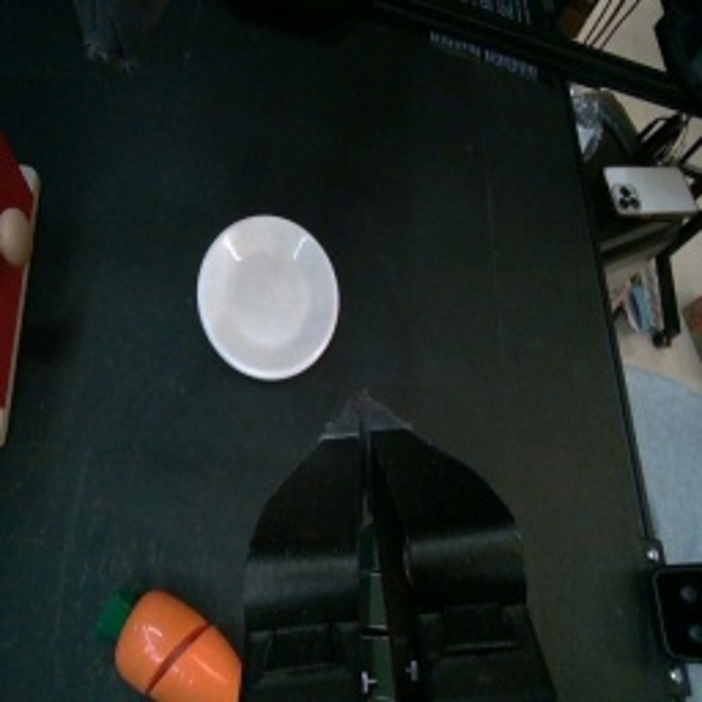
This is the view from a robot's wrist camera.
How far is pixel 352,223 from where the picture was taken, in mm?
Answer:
378 millimeters.
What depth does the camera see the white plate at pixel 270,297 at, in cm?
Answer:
33 centimeters.
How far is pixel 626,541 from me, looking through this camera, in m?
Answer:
0.35 meters.
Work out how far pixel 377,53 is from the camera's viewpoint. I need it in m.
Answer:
0.44 meters.
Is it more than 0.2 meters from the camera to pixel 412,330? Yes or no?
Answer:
Yes.
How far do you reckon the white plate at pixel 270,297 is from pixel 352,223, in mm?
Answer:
94 millimeters.
